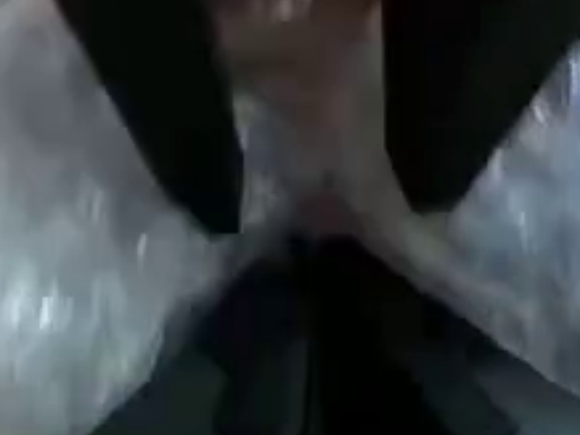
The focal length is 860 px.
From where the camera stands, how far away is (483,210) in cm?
10.7

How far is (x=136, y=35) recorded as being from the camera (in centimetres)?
7.2

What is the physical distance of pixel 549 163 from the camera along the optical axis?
0.353ft

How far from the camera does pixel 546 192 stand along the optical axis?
10.8cm
